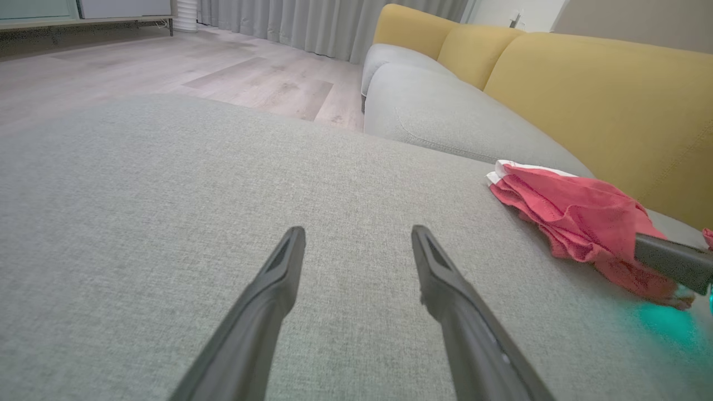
does the spot at pixel [152, 197] sit closer to the lens than the spot at pixel [472, 372] does
Answer yes or no.
=> No
Is the spot at pixel [162, 23] farther from the camera than the spot at pixel [292, 258]? Answer yes or no.
=> Yes
Which is more close to camera, the spot at pixel [449, 282] or the spot at pixel [507, 296]?
=> spot at pixel [449, 282]
Work out how far the spot at pixel [398, 129] is from the camera's viewpoint. Give it in meters.
=> 0.642
How far off is the spot at pixel [472, 372] from the spot at pixel [162, 23]? Give it in meters.
=> 3.647
The spot at pixel [507, 296] from the spot at pixel [292, 258], distance? Give it in meters.
=> 0.172
